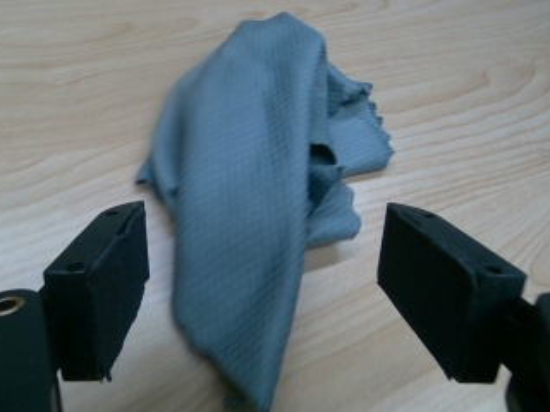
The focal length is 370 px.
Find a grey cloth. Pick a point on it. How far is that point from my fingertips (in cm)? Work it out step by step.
Where the fingertips would meet: at (260, 231), depth ≈ 11.4 cm
Grey cloth: at (267, 131), depth ≈ 15.2 cm
Forward = object depth − fingertip depth = 15.2 − 11.4 = 3.8 cm
Right of the fingertips ≈ 0.6 cm
Down from the fingertips ≈ -3.8 cm
Straight-line distance = √(forward² + right² + down²) = √(3.8² + 0.6² + (-3.8)²) = 5.4 cm
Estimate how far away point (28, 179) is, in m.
0.157
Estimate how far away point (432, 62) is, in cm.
25.9
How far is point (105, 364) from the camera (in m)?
0.073
